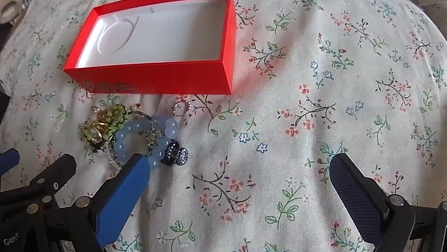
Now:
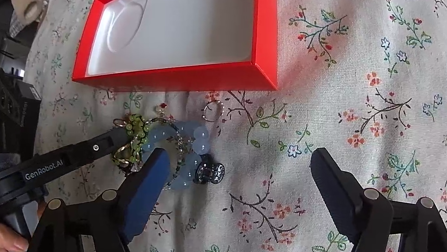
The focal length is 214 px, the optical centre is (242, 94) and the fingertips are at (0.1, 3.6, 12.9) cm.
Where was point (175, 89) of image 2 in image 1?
[150, 93]
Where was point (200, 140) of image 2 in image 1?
[170, 127]
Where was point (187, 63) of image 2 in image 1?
[169, 60]
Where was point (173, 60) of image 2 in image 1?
[157, 60]
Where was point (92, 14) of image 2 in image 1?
[88, 20]
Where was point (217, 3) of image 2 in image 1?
[194, 27]
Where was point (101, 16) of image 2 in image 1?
[96, 24]
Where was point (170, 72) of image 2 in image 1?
[153, 67]
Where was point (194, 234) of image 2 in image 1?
[159, 212]
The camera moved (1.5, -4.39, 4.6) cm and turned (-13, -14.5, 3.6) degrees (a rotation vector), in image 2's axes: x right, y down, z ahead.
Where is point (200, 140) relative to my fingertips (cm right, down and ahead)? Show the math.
In image 1: (170, 127)
Lens distortion: small
Without the rotation = (170, 127) rotated by (13, 14.5, -3.6) degrees = (228, 80)
Shift in y = 80 - 140 = -60 px
Pixels from centre = 80 - 94 = -14 px
Depth = (focal length * move down - pixels from centre * move ahead) / shift = (214 * (-4.39) - (-14) * 4.6) / (-60) = (-939.46 - (-64.4)) / (-60) = -875.06 / (-60) = 14.6 cm
Right of the camera = (x - centre x) * depth / focal length = (200 - 242) * 14.6 / 214 = -2.9 cm
Down from the camera = (y - centre y) * depth / focal length = (140 - 94) * 14.6 / 214 = 3.1 cm
Offset = (right, down, depth) - fingertips = (-2.9, 3.1, 14.6) - (0.1, 3.6, 12.9) = (-3.0, -0.5, 1.7) cm
Would closing now pinch that exact spot? no
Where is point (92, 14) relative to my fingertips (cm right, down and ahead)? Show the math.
In image 1: (88, 20)
Lens distortion: too large to triangulate
Depth by eye ~ 17.1 cm
Right of the camera ~ -15.6 cm
Down from the camera ~ -8.3 cm
Offset = (right, down, depth) - fingertips = (-15.6, -8.3, 17.1) - (0.1, 3.6, 12.9) = (-15.7, -11.9, 4.2) cm
Would closing now pinch that exact spot? no
